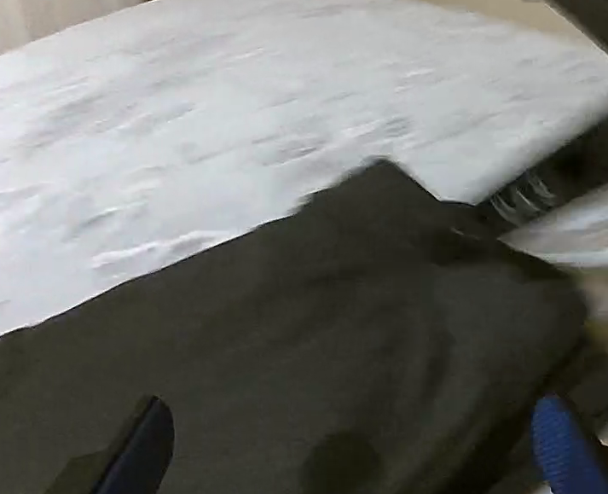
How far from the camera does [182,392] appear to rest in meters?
0.206

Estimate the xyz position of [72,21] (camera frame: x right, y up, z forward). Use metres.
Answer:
(-1.006, 0.959, 1.974)

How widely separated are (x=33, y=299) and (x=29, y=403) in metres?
0.133

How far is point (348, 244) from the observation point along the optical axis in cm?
24.7

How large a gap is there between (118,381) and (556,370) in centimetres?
18.3

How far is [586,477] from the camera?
82mm

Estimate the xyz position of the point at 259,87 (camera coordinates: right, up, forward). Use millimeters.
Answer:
(-52, 181, 585)

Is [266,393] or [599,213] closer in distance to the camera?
[266,393]

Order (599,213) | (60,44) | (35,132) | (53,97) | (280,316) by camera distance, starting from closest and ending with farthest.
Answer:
1. (280,316)
2. (599,213)
3. (35,132)
4. (53,97)
5. (60,44)

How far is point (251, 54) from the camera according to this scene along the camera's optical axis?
71.2 centimetres

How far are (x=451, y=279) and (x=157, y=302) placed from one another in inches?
5.44

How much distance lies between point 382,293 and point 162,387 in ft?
0.334

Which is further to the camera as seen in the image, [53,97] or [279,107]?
[53,97]

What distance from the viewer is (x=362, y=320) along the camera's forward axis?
0.712ft

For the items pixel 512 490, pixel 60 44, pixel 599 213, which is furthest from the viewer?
pixel 60 44

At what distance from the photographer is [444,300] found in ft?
0.697

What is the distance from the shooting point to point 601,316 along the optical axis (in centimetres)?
23.5

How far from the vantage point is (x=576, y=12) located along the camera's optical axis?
12.3 cm

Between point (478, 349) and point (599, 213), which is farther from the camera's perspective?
point (599, 213)

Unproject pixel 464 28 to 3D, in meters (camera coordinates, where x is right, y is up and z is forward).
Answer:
(0.227, 0.320, 0.701)

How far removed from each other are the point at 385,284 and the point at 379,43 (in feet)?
1.737

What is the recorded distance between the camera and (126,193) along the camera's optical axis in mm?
423

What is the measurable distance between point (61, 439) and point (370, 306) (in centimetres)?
14.4
